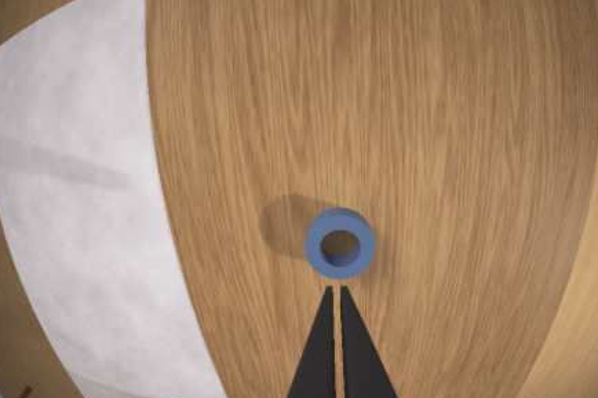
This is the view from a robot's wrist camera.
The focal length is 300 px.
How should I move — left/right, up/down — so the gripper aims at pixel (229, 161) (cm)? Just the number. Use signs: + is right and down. (-8.2, -6.3)
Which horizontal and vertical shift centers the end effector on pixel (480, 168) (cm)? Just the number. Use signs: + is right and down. (+12.0, -6.2)
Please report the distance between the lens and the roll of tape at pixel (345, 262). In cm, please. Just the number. 24.4
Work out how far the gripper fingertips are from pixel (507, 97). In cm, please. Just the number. 20.6
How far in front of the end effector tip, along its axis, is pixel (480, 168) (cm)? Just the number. 8.4
